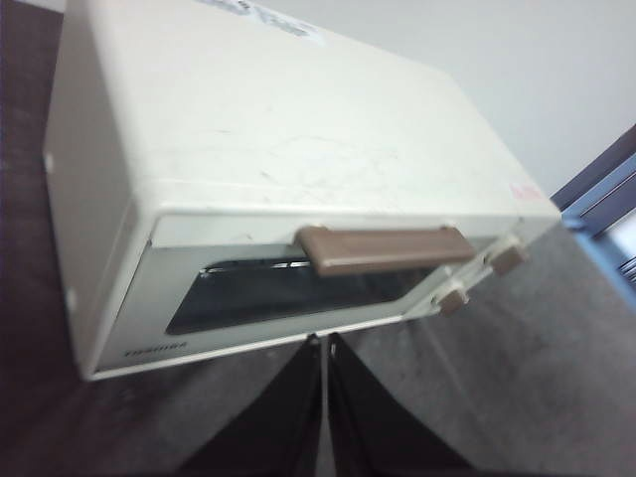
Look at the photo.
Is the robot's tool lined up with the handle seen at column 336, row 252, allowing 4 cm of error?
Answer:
yep
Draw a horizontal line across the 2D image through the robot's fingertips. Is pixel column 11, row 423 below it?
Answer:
yep
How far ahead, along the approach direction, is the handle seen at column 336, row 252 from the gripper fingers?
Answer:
10.5 cm
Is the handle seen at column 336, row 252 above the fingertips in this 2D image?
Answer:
yep
